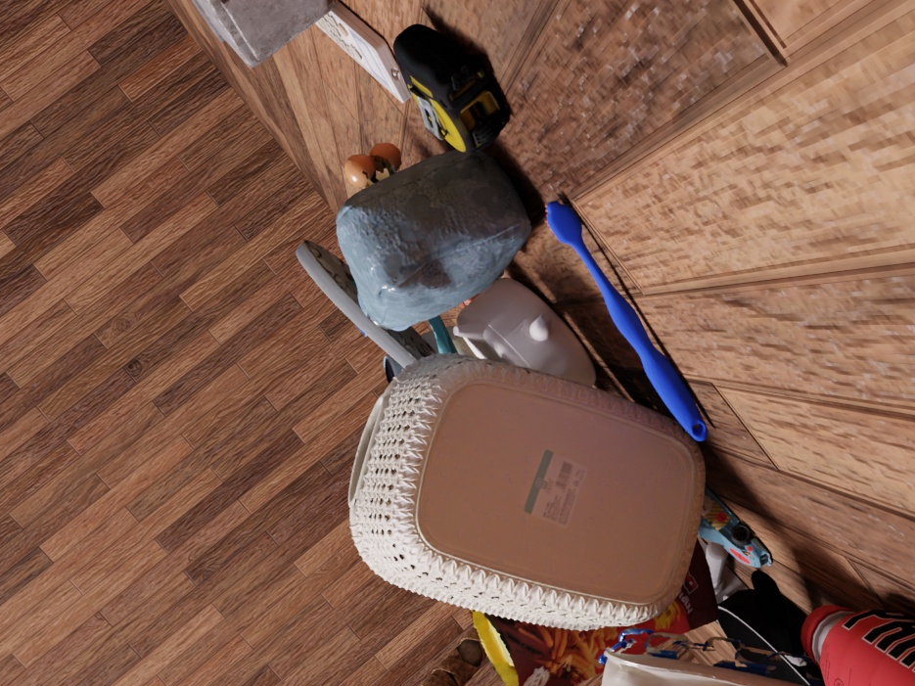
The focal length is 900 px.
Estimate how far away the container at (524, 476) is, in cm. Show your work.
Opposite edges: (355, 454), (695, 544)
True span ~ 24.9 cm
Span in the image = sqrt((695 - 355)**2 + (544 - 454)**2) = 352 px
Depth = focal length * true span / span in the image = 900 * 24.9 / 352 = 63.7 cm
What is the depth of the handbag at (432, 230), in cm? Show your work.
Opposite edges: (352, 275), (517, 193)
True span ~ 12.3 cm
Span in the image = sqrt((517 - 352)**2 + (275 - 193)**2) = 184 px
Depth = focal length * true span / span in the image = 900 * 12.3 / 184 = 60.2 cm
